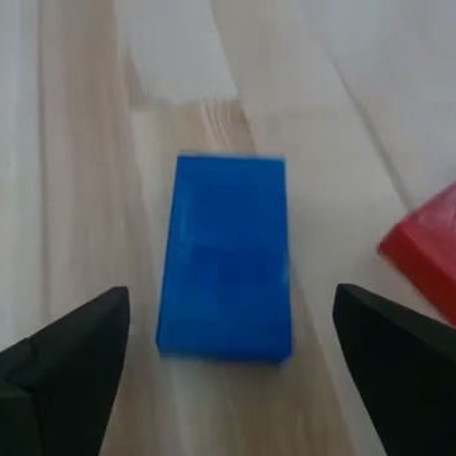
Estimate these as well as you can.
I'm wondering whether the blue block at (224, 253) is less wide than 5 centimeters. Write 1 for yes and 0 for no. 1
